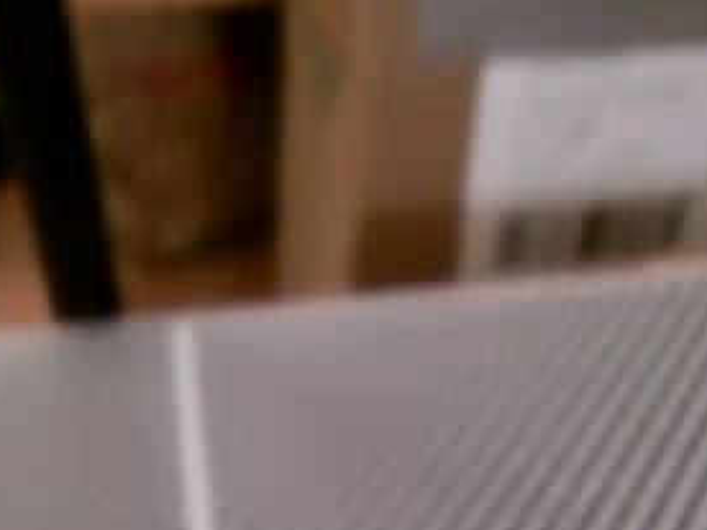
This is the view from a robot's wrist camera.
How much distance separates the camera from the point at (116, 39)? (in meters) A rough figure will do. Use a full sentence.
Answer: The z-distance from the camera to the point at (116, 39) is 1.01 m.
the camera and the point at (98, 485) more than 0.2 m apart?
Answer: Yes.
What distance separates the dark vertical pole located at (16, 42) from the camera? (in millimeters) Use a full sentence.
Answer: The estimated depth of the dark vertical pole located at (16, 42) from the camera is 305 mm.
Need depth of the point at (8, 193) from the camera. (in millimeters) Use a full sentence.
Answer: From the lens, the point at (8, 193) is about 1212 mm away.
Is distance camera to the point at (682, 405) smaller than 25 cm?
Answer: No.
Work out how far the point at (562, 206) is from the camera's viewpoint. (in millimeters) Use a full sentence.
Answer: The point at (562, 206) has a depth from the camera of 565 mm.
